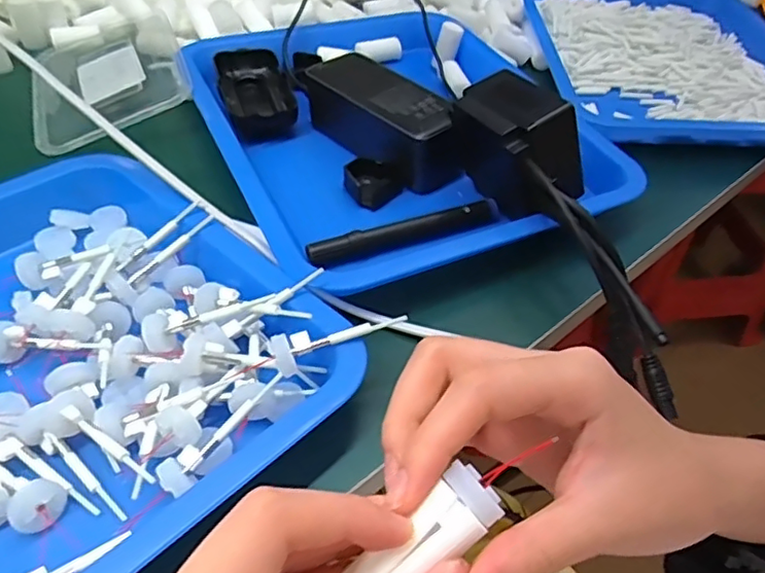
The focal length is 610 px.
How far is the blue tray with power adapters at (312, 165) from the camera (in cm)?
45.9
